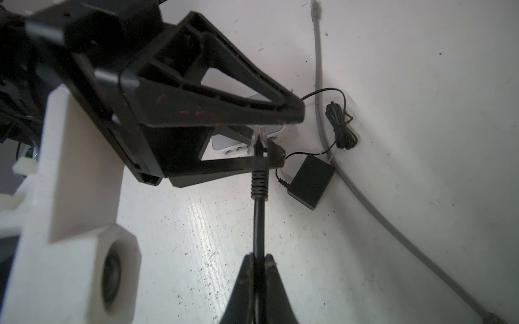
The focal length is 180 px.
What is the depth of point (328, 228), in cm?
20.4
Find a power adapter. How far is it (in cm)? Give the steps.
Pixel: (310, 181)
Endpoints: (297, 200), (319, 159)
Span in pixels = √((319 - 297)² + (200 - 159)²) = 47 px
Physical span ≈ 5.0 cm
Depth = focal length × physical span / span in pixels = 180 × 5.0 / 47 = 19.1 cm
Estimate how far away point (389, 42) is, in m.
0.269
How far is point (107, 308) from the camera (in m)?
0.068
